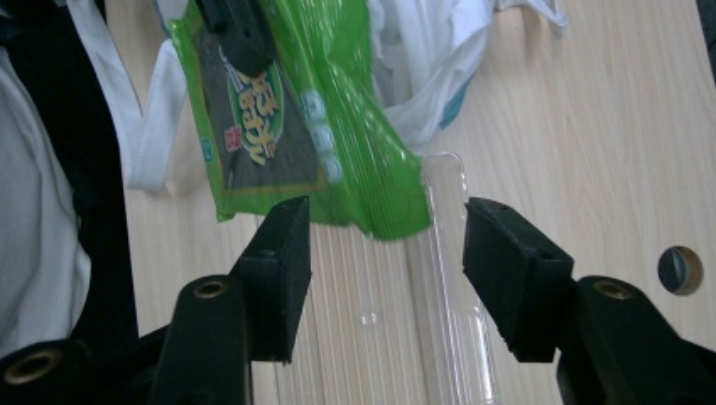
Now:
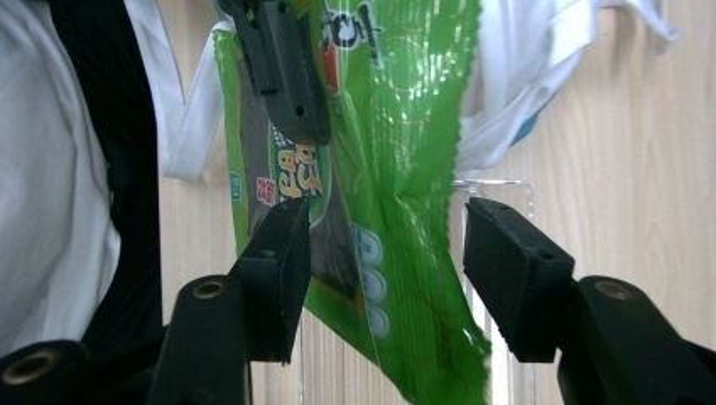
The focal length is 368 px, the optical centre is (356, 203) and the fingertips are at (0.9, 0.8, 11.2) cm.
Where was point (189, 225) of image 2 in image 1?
[158, 235]
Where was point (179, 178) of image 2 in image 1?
[144, 189]
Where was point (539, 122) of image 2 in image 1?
[467, 105]
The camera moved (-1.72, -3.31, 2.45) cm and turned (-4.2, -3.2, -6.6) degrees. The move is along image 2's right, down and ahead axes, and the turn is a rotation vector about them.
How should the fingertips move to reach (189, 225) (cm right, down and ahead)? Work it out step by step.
In image 1: (158, 235)
Lens distortion: small
With the camera's turn undone = (158, 235) rotated by (4.2, 3.2, 6.6) degrees = (183, 186)
Shift in y = 186 - 225 = -39 px
Pixels from centre = 186 - 203 = -17 px
Depth = (focal length * move down - pixels from centre * move ahead) / shift = (368 * (-3.31) - (-17) * 2.45) / (-39) = (-1218.08 - (-41.65)) / (-39) = -1176.43 / (-39) = 30.2 cm
Right of the camera = (x - centre x) * depth / focal length = (189 - 356) * 30.2 / 368 = -13.7 cm
Down from the camera = (y - centre y) * depth / focal length = (225 - 203) * 30.2 / 368 = 1.8 cm
From the fingertips = (right, down, depth) - fingertips = (-13.7, 1.8, 30.2) - (0.9, 0.8, 11.2) = (-14.6, 1.0, 19.0) cm
Between the fingers? no
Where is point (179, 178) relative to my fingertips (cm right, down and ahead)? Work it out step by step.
In image 1: (144, 189)
Lens distortion: small
With the camera's turn undone = (144, 189) rotated by (4.2, 3.2, 6.6) degrees = (173, 140)
Shift in y = 140 - 178 = -38 px
Pixels from centre = 140 - 203 = -63 px
Depth = (focal length * move down - pixels from centre * move ahead) / shift = (368 * (-3.31) - (-63) * 2.45) / (-38) = (-1218.08 - (-154.35)) / (-38) = -1063.73 / (-38) = 28.0 cm
Right of the camera = (x - centre x) * depth / focal length = (179 - 356) * 28.0 / 368 = -13.5 cm
Down from the camera = (y - centre y) * depth / focal length = (178 - 203) * 28.0 / 368 = -1.9 cm
From the fingertips = (right, down, depth) - fingertips = (-13.5, -1.9, 28.0) - (0.9, 0.8, 11.2) = (-14.4, -2.7, 16.8) cm
Between the fingers? no
